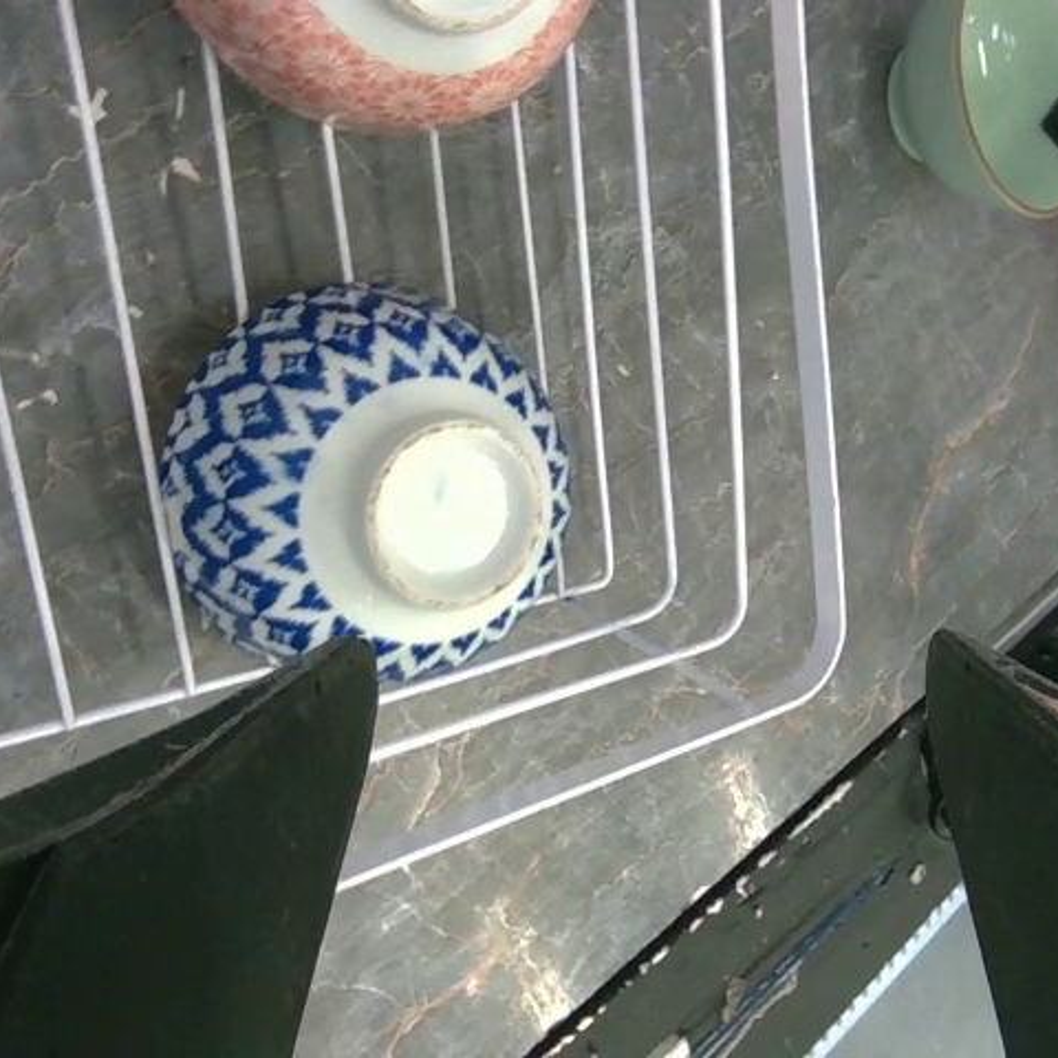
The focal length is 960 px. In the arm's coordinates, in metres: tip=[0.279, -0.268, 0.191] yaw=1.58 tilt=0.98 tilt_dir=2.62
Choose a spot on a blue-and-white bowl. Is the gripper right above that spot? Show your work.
Blue-and-white bowl: at (364, 477)
Going straight down, the gripper lands at: (397, 581)
Offset right in the image ≈ -0.006 m
Offset up in the image ≈ 0.025 m
Image right, in the arm's axes = (cos(yaw), sin(yaw)) = (cos(1.58), sin(1.58)) = (-0.009, 1.000)
Image up, in the arm's axes = (-sin(yaw), cos(yaw)) = (-1.000, -0.009)
Move = offset right × image right + offset up × image up = -0.006 × (-0.009, 1.000) + 0.025 × (-1.000, -0.009) = (-0.025, -0.006) m
Target = tip + move = (0.279, -0.268) + (-0.025, -0.006) = (0.254, -0.274) m
Distance to move = √((-0.025)² + (-0.006)²) = 0.026 m
Lined up (within 0.02 m)? 0.026 ≥ 0.02, so no
